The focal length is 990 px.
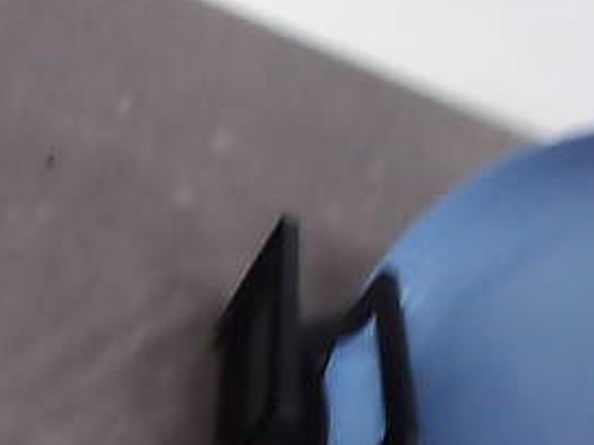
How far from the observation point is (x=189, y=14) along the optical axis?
0.73 m

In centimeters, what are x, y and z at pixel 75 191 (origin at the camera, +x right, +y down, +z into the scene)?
(-11.7, -1.6, 51.8)

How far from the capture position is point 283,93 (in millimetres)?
706

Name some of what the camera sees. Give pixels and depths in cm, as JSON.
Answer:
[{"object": "blue plate", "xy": [562, 345], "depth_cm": 40.5}]

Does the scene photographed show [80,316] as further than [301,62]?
No

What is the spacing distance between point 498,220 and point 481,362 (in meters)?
0.07

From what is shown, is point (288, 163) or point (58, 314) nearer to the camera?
point (58, 314)

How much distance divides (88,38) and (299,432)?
0.33 meters

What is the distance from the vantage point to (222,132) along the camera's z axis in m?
0.63

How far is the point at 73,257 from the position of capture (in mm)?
478

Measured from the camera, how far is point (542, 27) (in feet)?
2.54

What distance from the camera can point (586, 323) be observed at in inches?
15.88

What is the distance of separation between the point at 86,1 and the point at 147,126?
140 mm

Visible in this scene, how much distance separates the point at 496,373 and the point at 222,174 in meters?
0.23

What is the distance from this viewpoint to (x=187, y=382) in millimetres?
450

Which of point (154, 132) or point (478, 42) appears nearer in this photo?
point (154, 132)

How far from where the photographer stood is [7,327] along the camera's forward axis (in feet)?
1.40

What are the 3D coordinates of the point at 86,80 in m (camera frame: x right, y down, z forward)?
(-0.129, -0.088, 0.606)
